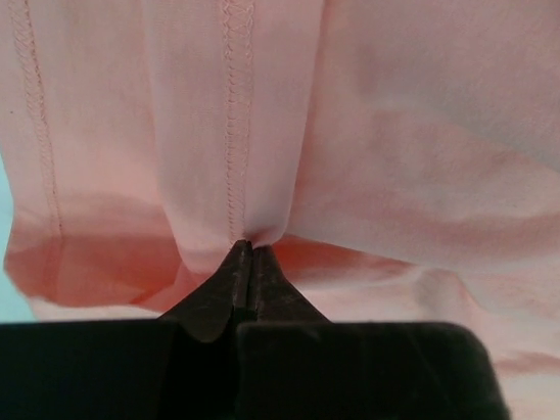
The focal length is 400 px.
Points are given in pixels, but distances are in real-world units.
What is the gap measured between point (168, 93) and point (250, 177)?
35 mm

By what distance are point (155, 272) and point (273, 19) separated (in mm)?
134

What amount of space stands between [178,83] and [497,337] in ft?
0.566

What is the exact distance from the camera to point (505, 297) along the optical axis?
0.154 meters

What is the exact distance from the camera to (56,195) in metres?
0.175

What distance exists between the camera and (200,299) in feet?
0.300

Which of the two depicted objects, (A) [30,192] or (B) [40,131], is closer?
(B) [40,131]

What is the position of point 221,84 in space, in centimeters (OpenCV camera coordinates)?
(-1.6, -3.5, 10.9)

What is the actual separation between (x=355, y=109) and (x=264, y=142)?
1.10 inches

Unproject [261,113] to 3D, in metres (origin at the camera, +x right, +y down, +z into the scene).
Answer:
(-0.005, -0.027, 0.113)

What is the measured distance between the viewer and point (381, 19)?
0.089 meters

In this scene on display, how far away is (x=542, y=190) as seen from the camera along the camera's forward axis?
4.34 inches

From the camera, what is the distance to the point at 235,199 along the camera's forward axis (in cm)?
13.4

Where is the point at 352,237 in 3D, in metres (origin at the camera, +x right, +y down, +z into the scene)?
(0.024, 0.009, 0.134)

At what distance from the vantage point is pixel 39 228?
0.193 metres

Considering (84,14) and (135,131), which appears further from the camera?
(135,131)

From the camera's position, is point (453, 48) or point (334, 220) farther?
point (334, 220)

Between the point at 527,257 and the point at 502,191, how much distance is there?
0.093ft

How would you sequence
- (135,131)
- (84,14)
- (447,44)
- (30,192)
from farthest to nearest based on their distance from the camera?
1. (30,192)
2. (135,131)
3. (84,14)
4. (447,44)

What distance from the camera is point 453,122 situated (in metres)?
0.101

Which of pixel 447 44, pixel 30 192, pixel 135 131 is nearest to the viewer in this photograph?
pixel 447 44

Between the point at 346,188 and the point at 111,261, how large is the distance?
0.427 feet

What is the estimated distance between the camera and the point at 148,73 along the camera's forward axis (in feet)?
0.382
